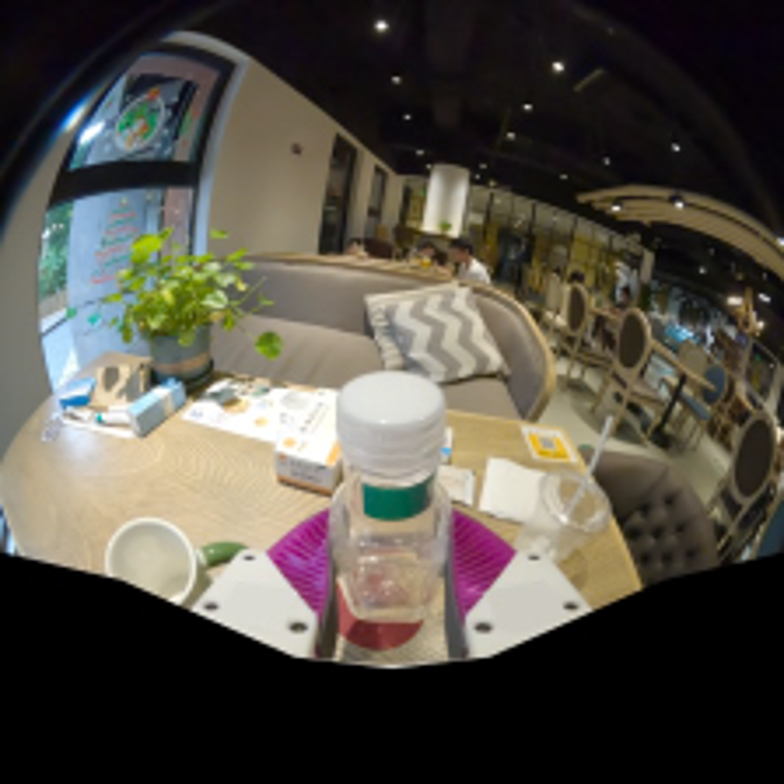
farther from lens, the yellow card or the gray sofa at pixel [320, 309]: The gray sofa.
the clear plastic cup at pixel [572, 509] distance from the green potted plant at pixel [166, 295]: 0.607 meters.
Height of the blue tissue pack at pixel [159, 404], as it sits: 0.043 meters.
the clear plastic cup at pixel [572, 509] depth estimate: 0.255 meters.
